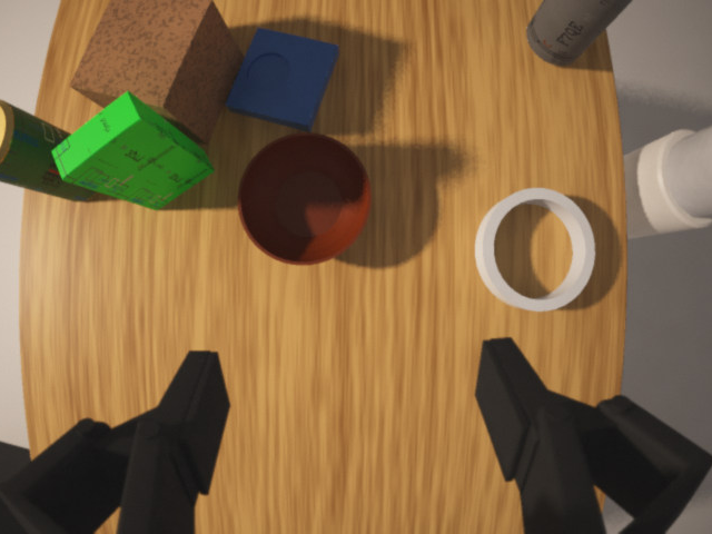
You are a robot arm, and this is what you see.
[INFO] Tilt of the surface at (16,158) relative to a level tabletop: 90 degrees
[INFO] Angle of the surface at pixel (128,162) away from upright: 0 degrees
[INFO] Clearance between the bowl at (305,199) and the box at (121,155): 3.5 centimeters
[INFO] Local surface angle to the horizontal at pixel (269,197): 44 degrees
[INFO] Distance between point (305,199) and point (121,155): 14.6 centimeters
